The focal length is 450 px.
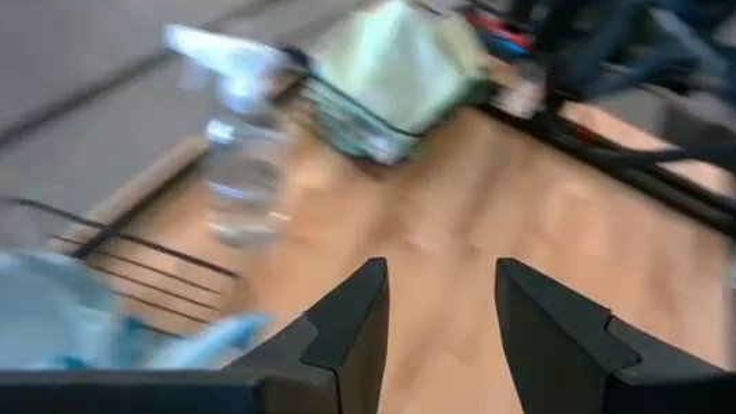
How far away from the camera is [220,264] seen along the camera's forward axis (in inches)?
20.56

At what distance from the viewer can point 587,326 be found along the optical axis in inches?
2.70

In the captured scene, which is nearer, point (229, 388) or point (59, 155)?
point (229, 388)

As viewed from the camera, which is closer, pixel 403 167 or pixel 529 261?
pixel 529 261

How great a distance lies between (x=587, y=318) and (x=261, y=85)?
0.36 m

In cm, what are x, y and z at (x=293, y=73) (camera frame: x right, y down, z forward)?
(-11.5, -21.0, 71.4)

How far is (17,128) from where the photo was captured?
1621 mm

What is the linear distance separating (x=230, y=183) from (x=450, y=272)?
28.8cm

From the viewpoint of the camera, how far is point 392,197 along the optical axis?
62.5 cm

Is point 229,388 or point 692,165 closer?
point 229,388

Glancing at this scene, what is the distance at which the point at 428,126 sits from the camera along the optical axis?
0.61 metres

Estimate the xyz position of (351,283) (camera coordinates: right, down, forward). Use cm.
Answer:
(-0.3, 1.5, 9.1)

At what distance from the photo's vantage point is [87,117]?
1704 mm

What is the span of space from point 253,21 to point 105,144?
991mm

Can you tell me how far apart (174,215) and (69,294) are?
16.7 cm

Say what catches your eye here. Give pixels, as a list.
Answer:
- clear spray bottle [239, 152]

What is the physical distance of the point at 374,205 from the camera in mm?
611

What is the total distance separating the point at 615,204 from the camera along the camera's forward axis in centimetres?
70.5
